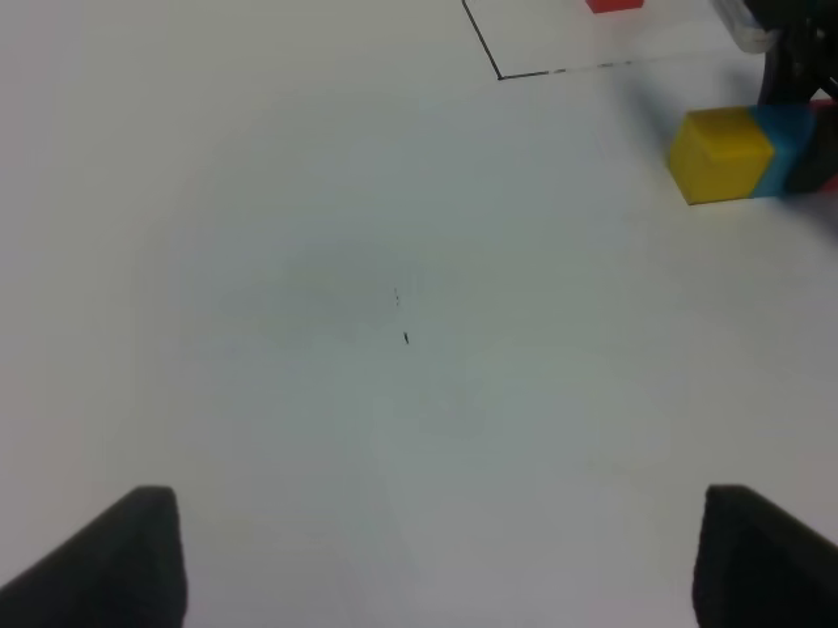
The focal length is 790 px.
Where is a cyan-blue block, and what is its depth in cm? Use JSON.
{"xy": [787, 124], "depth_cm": 45.8}
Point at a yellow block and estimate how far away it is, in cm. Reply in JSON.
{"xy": [720, 156], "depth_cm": 44.4}
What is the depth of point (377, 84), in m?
0.521
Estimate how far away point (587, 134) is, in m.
0.506
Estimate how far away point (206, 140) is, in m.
0.481
